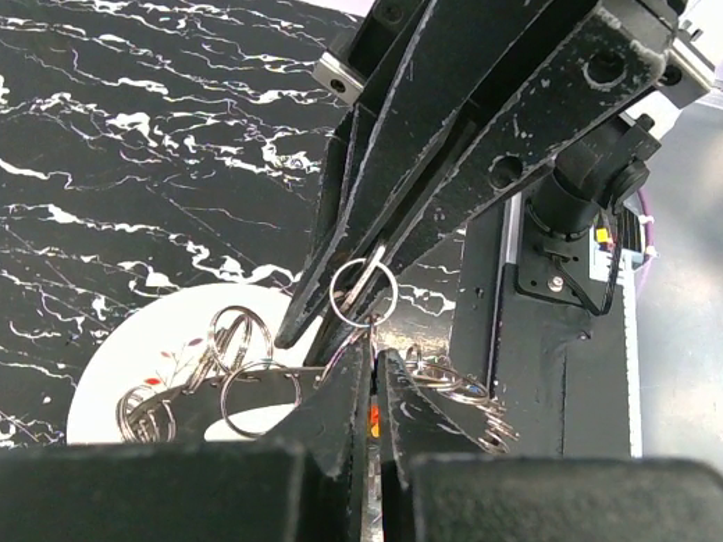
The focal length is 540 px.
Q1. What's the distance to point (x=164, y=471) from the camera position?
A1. 34 mm

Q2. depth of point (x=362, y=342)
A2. 142 mm

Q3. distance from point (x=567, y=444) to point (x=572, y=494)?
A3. 439 mm

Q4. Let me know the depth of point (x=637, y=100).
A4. 128 mm

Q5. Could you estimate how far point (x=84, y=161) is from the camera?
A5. 521 mm

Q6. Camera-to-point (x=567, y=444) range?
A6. 424 mm

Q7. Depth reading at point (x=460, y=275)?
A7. 514 mm

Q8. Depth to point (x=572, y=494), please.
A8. 32 mm

